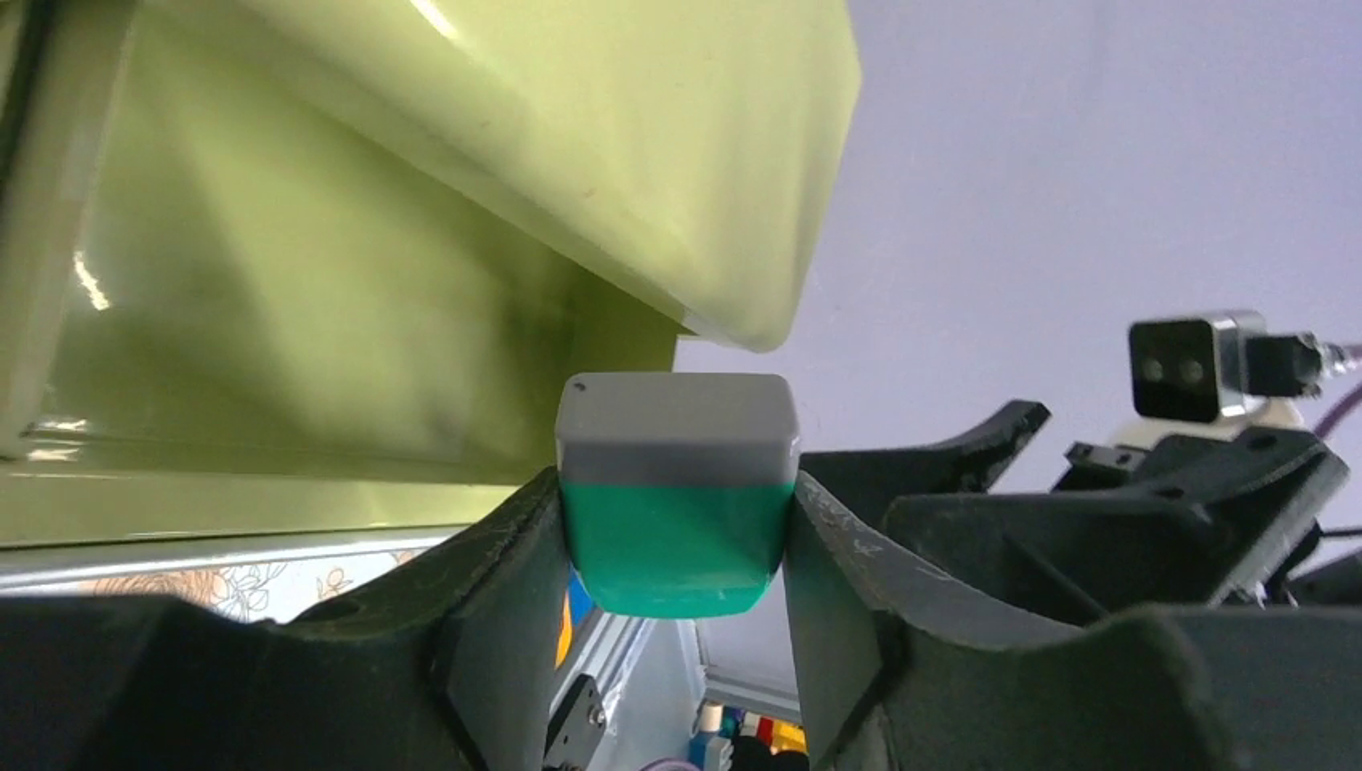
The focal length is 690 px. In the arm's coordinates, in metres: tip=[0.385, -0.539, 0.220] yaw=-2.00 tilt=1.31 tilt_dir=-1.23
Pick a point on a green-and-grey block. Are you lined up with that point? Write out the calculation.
Green-and-grey block: at (678, 440)
Spot straight below the gripper: (277, 438)
Error right in the picture ≈ -0.027 m (measured in the arm's xy plane; from this camera angle, the point appears right of the landing spot)
Error up in the picture ≈ 0.014 m
Picture right, in the arm's axes = (cos(yaw), sin(yaw)) = (cos(-2.00), sin(-2.00)) = (-0.416, -0.909)
Picture up, in the arm's axes = (-sin(yaw), cos(yaw)) = (0.909, -0.416)
Move = error right · picture right + error up · picture up = -0.027 · (-0.416, -0.909) + 0.014 · (0.909, -0.416) = (0.024, 0.019) m
Goal = tip + move = (0.385, -0.539) + (0.024, 0.019) = (0.409, -0.520) m
Length of the move = √(0.024² + 0.019²) = 0.031 m
Lined up (within 0.02 m)? 0.031 ≥ 0.02, so no
